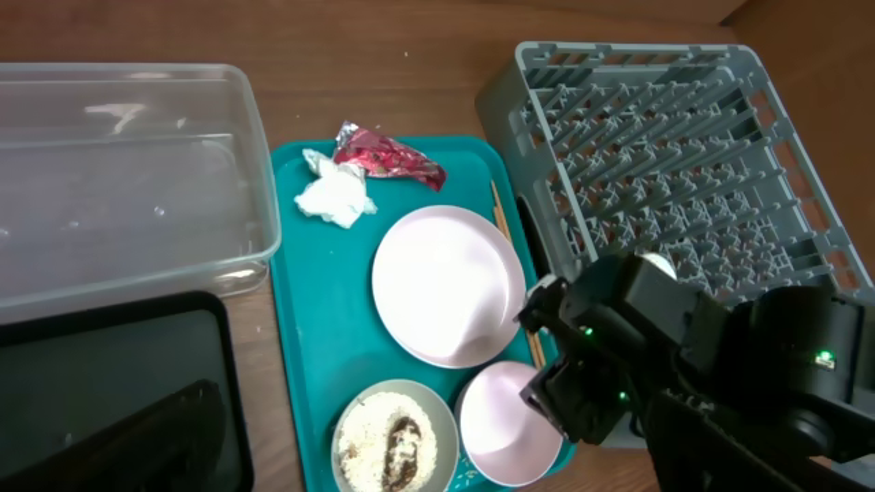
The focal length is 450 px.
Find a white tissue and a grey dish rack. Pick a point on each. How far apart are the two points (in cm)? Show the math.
White tissue: at (332, 198), depth ≈ 47.2 cm
Grey dish rack: at (643, 135), depth ≈ 68.5 cm
Difference across the image ≈ 44.6 cm
Depth difference = 68.5 - 47.2 = 21.3 cm
Total distance = √(difference across the image² + depth difference²) = √(44.6² + 21.3²) = 49.4 cm
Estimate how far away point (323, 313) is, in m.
0.46
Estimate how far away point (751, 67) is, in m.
0.73
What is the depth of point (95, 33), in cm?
46.7
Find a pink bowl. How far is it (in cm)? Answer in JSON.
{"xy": [512, 442], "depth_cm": 47.5}
